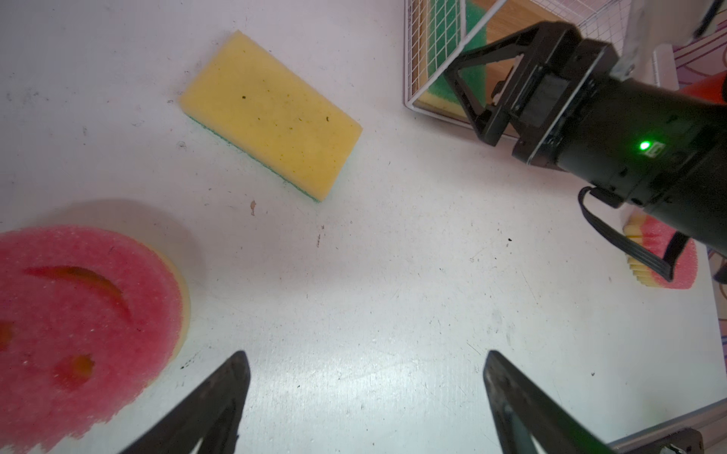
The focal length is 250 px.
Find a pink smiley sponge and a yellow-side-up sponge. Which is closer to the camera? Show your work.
Pink smiley sponge: pixel (79, 322), depth ≈ 12.6 cm
Yellow-side-up sponge: pixel (272, 114), depth ≈ 18.9 cm
Compare the depths: 12.6 < 18.9
Answer: pink smiley sponge
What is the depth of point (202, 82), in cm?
17.5
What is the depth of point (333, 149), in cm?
20.4
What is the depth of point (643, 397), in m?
0.341
